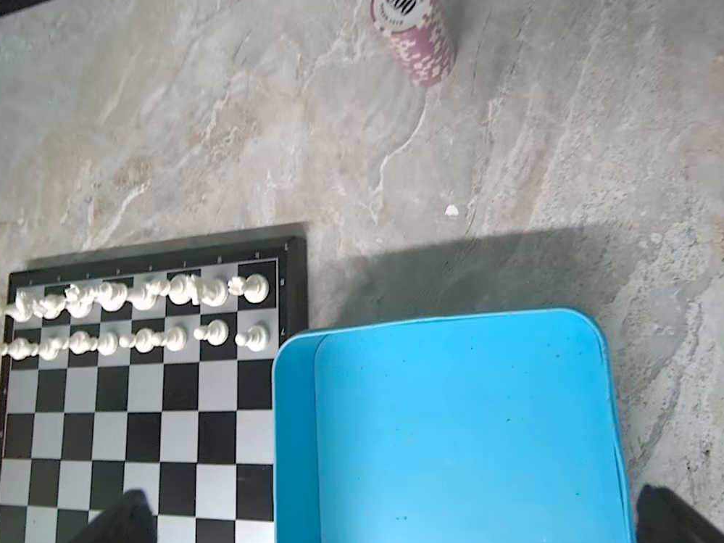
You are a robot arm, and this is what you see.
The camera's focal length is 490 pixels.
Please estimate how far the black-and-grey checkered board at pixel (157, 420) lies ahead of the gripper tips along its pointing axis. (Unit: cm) 20.0 cm.
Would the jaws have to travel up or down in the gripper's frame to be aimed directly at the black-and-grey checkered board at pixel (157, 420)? Down.
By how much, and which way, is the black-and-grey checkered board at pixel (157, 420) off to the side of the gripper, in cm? Left 16.7 cm.
